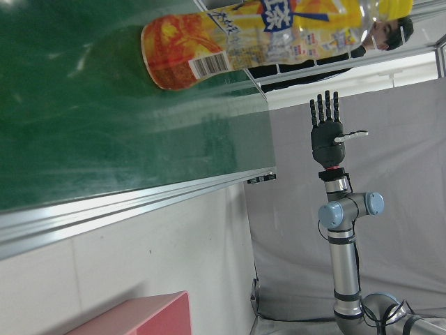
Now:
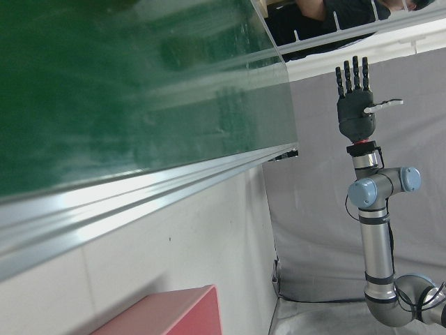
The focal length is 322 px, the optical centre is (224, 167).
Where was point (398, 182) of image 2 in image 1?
[364, 206]
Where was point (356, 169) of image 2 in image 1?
[328, 193]
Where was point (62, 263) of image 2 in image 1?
[56, 265]
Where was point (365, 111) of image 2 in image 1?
[335, 140]
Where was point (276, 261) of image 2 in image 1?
[255, 280]
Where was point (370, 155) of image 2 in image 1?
[340, 181]
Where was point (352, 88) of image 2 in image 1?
[324, 119]
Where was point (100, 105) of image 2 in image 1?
[100, 149]
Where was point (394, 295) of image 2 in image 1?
[359, 311]
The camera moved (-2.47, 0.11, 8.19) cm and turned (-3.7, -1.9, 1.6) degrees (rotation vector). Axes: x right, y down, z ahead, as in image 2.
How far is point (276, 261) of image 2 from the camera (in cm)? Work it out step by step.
Match in image 1: (255, 280)
Lens distortion: small
Without the rotation = (255, 280) rotated by (3.7, 1.9, -1.6) degrees = (268, 256)
Shift in x = 268 - 276 = -8 px, too small to triangulate
Depth by eye ≈ 146.1 cm
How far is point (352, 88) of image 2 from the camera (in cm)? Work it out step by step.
Match in image 1: (324, 119)
Lens distortion: small
Without the rotation = (324, 119) rotated by (3.7, 1.9, -1.6) degrees = (335, 94)
Shift in x = 335 - 352 = -17 px
Pixels from centre = 335 - 224 = 111 px
Depth = (focal length * move right - pixels from centre * move ahead) / shift = (322 * (-2.47) - 111 * 8.19) / (-17) = (-795.34 - 909.09) / (-17) = -1704.43 / (-17) = 100.3 cm
